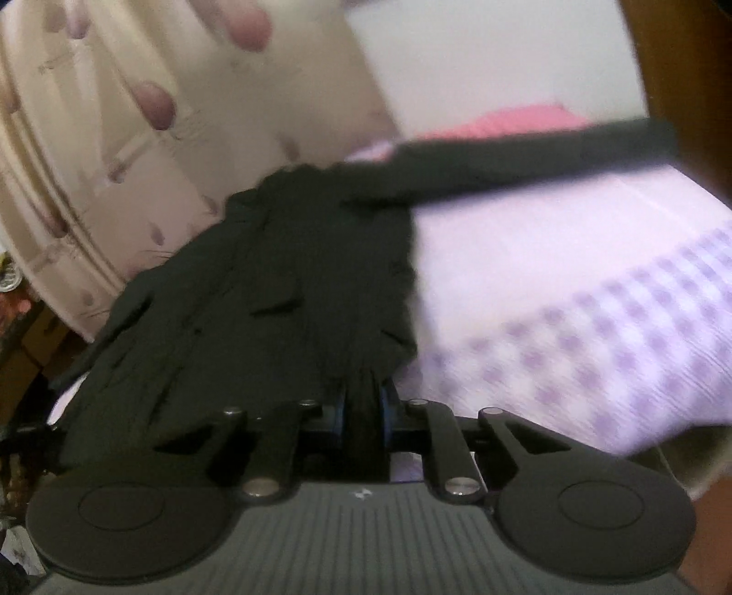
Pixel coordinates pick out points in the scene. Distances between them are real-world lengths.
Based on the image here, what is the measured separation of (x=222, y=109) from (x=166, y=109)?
0.484 ft

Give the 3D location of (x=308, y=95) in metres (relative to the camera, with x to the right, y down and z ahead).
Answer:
(-0.114, -0.417, 0.553)

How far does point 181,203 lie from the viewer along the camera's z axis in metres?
0.718

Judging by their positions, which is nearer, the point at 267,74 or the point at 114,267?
the point at 267,74

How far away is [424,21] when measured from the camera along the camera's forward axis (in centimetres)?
43.1

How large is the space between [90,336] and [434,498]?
1404 millimetres

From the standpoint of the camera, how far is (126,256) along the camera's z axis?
0.801 metres

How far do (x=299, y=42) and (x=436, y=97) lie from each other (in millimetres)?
280

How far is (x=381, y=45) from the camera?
0.472m

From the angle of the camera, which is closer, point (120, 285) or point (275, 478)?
point (275, 478)

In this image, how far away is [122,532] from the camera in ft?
0.122

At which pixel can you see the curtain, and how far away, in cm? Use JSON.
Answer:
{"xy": [137, 137], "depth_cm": 58.9}

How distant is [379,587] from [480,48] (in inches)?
27.24

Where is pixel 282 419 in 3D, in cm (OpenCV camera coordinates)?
(-2.2, 2.7, 8.4)

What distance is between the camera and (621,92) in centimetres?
43.7

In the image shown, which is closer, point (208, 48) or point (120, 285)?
point (208, 48)

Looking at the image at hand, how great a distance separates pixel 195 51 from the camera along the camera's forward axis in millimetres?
462

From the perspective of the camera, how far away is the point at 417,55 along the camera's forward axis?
1.583ft
